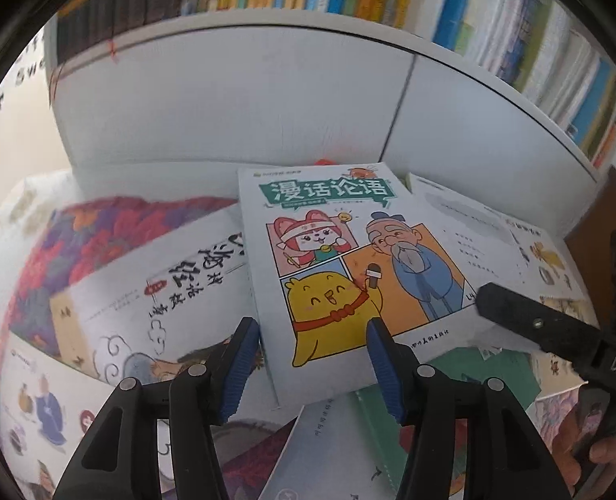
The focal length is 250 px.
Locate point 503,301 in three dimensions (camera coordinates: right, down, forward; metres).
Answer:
(0.098, 0.025, 0.093)

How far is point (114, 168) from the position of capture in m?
0.263

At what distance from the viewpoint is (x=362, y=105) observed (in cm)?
23.2

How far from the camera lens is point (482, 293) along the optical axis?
0.104m

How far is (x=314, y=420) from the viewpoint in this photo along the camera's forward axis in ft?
0.376

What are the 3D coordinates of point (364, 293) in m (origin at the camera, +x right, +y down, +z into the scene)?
(0.036, 0.027, 0.151)

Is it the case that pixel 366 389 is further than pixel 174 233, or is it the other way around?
pixel 174 233

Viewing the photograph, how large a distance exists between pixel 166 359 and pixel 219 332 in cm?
4.0

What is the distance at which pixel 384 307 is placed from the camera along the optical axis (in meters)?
0.145

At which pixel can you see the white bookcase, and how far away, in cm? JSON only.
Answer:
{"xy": [233, 112], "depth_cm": 23.7}

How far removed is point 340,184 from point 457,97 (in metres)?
0.183

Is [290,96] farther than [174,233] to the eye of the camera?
Yes

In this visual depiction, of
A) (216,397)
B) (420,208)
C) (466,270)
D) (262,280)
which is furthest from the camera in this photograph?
(420,208)

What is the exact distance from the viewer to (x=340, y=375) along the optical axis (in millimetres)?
121

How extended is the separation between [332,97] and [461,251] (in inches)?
7.93

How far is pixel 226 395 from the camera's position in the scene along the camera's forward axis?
6.8cm

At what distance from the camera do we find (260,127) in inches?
10.05

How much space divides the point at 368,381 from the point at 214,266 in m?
0.128
